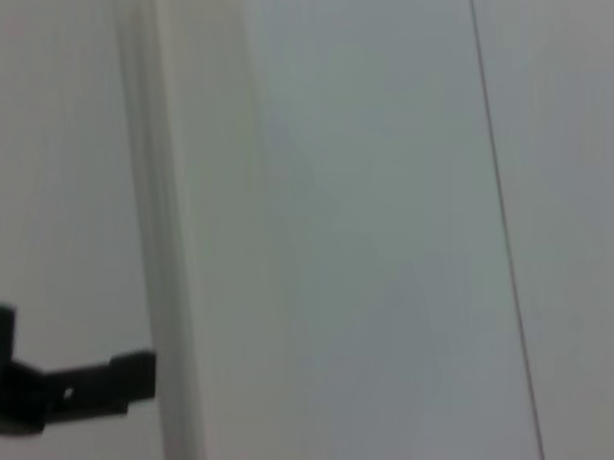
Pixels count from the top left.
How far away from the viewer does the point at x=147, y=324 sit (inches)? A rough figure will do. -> 43 in.
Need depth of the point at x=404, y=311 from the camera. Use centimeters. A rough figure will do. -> Depth: 64 cm.
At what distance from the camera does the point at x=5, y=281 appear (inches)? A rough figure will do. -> 42 in, roughly.
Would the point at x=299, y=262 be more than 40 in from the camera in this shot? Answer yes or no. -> No.
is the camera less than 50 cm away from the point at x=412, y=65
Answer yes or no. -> No.
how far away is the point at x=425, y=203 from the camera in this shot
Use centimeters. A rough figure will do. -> The depth is 60 cm.
